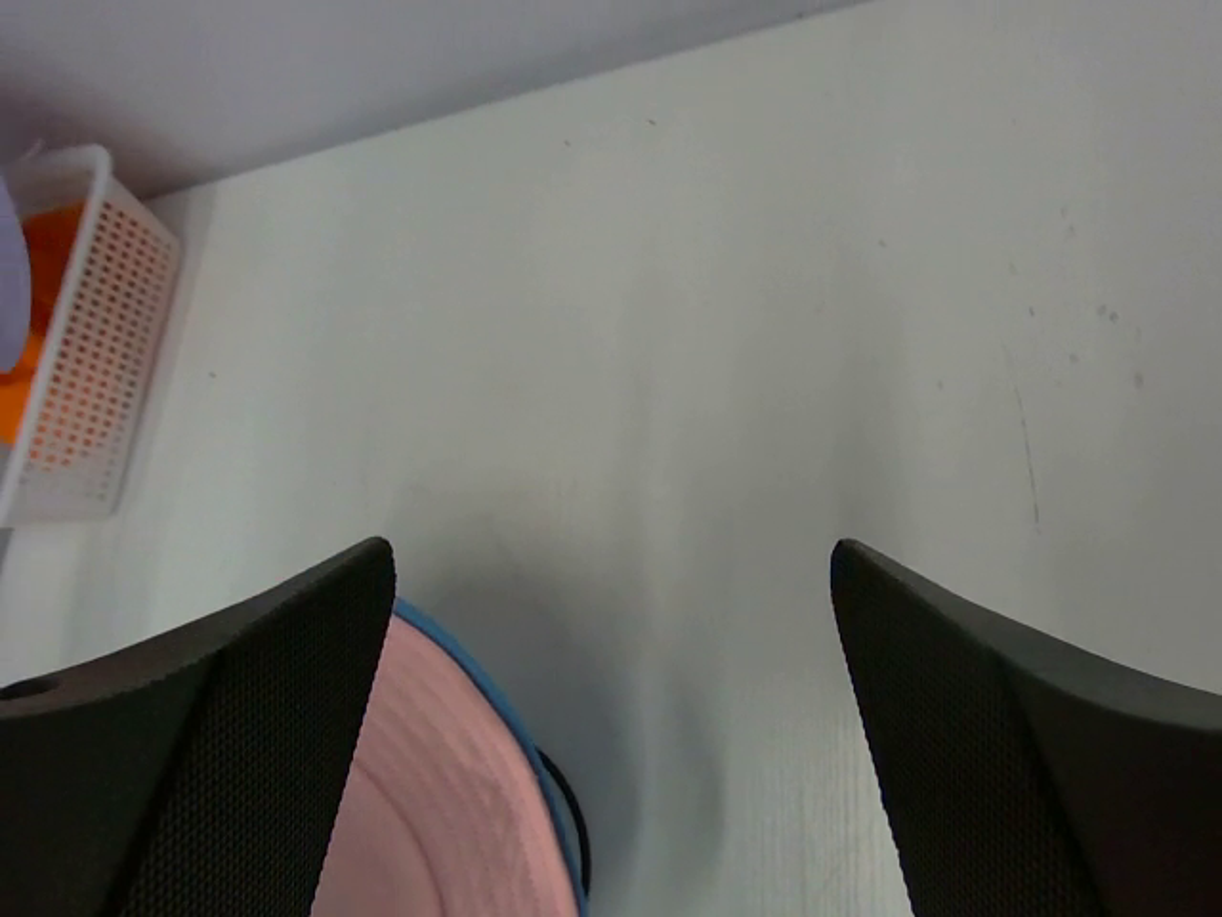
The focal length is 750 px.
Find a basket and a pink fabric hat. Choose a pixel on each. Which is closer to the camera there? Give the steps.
Basket: pixel (65, 463), depth ≈ 60.8 cm
Pink fabric hat: pixel (443, 822), depth ≈ 26.9 cm
Comparison: 26.9 < 60.8
Closer: pink fabric hat
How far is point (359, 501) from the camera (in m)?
0.54
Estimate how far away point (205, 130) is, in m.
0.67
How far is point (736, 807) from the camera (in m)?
0.38
